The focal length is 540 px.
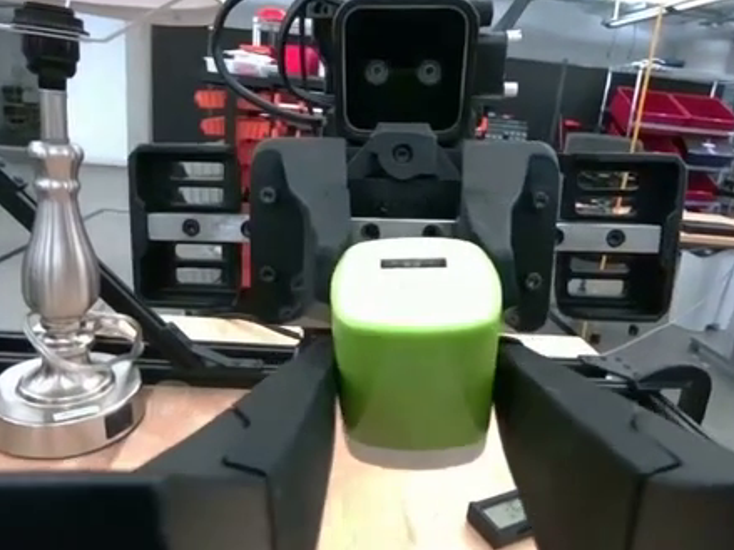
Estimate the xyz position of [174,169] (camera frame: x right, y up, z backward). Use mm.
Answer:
(-67, 37, -186)

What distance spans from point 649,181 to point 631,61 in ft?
17.35

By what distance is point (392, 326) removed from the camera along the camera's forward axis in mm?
87

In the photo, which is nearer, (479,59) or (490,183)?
(490,183)

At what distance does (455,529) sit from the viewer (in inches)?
15.53

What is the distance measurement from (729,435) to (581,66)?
3122 millimetres

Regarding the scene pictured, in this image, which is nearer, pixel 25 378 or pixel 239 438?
pixel 239 438

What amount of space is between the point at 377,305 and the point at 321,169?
81 millimetres

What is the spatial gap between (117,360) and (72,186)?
0.535 ft

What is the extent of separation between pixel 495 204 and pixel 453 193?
0.02 meters

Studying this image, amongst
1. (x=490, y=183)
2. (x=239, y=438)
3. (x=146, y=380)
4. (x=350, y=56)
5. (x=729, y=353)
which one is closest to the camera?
(x=239, y=438)

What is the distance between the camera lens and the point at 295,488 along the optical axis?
70 mm

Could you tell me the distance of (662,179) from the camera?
7.02 inches

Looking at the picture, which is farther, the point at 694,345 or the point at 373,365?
the point at 694,345

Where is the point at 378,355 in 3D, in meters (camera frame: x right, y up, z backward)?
(0.002, -0.013, -0.089)

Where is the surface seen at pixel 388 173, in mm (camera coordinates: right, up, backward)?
(7, 34, -179)

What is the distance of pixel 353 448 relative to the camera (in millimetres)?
99

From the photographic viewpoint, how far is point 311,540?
8.1 centimetres

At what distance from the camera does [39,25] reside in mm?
364

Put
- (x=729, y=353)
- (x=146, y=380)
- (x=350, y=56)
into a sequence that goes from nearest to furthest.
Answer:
(x=350, y=56) → (x=146, y=380) → (x=729, y=353)

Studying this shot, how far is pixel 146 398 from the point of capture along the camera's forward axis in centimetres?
51.0

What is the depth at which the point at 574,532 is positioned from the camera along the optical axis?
73mm

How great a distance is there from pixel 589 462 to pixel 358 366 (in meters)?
0.04
